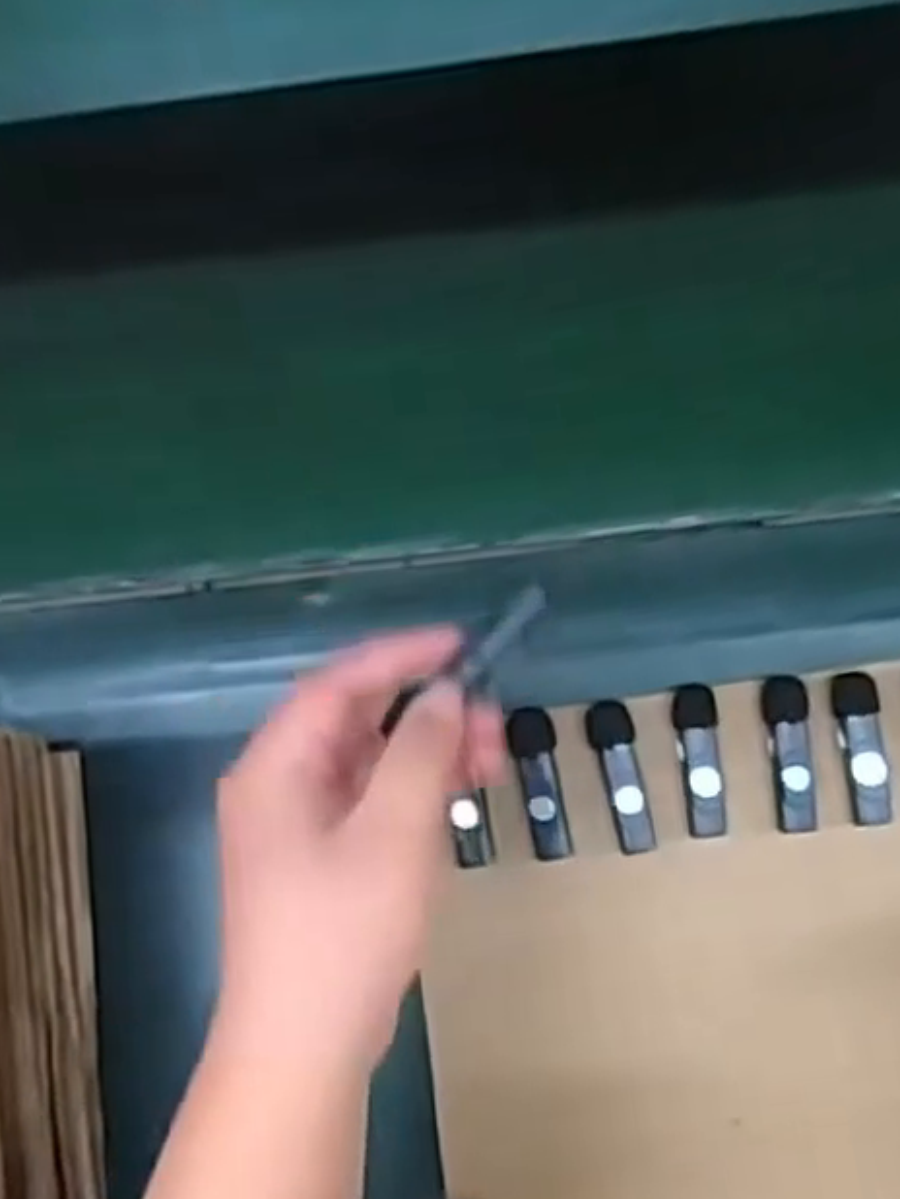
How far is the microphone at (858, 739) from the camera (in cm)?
54.4
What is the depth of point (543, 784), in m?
0.550
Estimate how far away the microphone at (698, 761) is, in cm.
54.8
